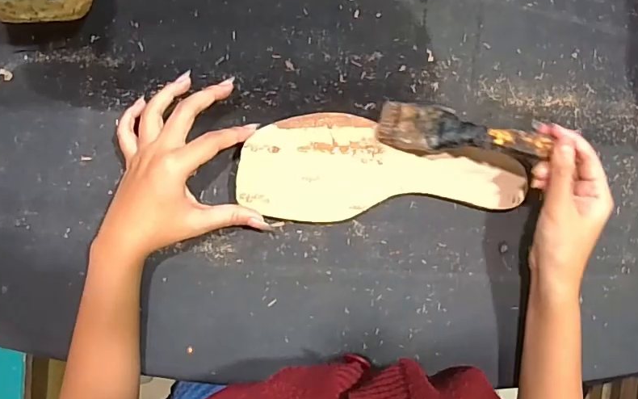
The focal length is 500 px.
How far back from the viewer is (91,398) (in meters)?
0.32

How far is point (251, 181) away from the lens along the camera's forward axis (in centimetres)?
38.2

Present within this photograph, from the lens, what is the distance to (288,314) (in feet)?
1.28

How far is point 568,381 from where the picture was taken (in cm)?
33.8

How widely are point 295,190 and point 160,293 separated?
0.14 meters

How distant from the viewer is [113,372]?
331 millimetres

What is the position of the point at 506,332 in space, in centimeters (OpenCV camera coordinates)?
(16.4, 11.5, 40.2)

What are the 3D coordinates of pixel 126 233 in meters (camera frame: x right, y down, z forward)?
(-0.137, 0.024, 0.336)

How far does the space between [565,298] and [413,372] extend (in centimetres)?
14.3

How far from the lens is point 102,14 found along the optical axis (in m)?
0.43

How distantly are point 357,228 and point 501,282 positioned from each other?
0.450 ft

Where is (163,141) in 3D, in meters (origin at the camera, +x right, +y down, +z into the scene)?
(-0.113, -0.043, 0.348)

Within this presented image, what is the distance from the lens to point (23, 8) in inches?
13.42

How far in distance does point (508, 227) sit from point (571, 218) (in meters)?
0.08

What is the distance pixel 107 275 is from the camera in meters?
0.34

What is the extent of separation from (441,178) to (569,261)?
0.13 meters

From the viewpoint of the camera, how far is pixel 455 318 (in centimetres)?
40.0
